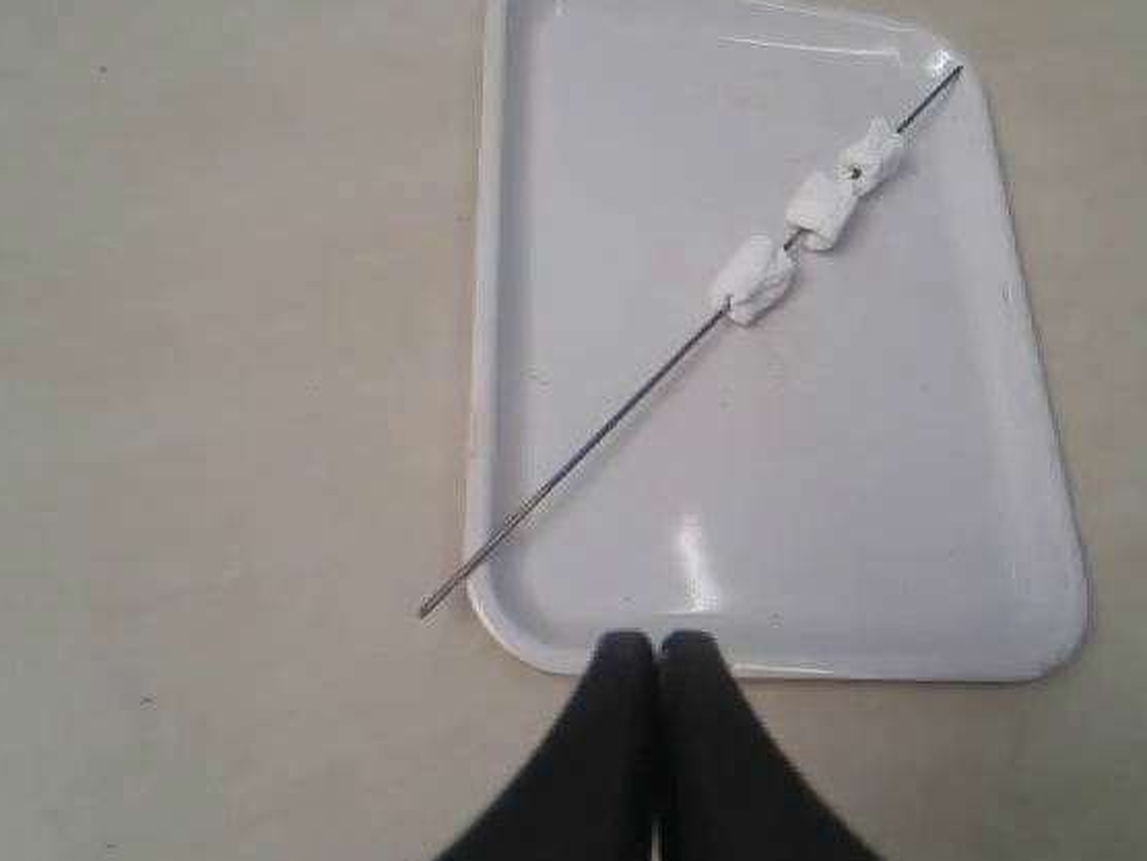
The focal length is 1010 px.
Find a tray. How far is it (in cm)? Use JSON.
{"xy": [859, 521], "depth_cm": 32.9}
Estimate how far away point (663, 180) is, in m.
0.36
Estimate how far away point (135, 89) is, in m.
0.33
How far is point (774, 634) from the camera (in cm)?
30.6
